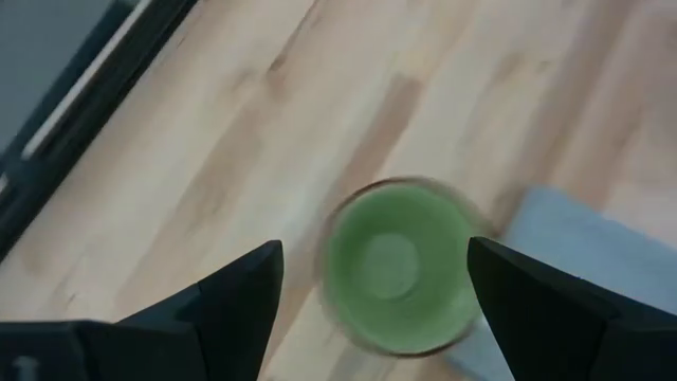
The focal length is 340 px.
- Aim at the light green mug at [395, 264] image vertical direction: down
- approach-axis distance from the jaw tips to the light green mug at [395, 264]: 5 centimeters
- the light green mug at [395, 264] horizontal side vs hand: right
